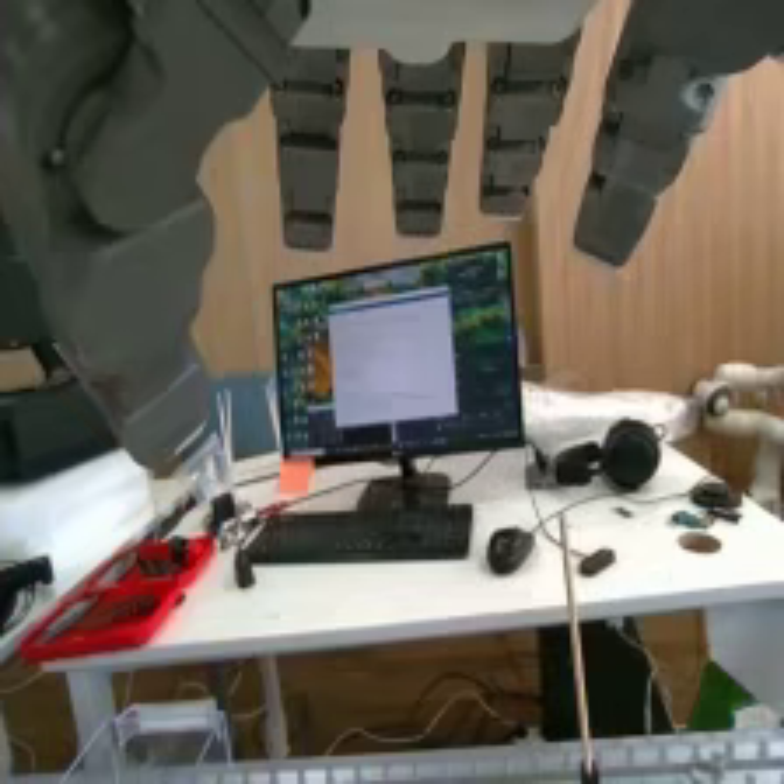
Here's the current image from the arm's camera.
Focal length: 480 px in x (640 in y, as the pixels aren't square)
the monitor at (x=397, y=358) longest visible dimension	53.4 centimeters
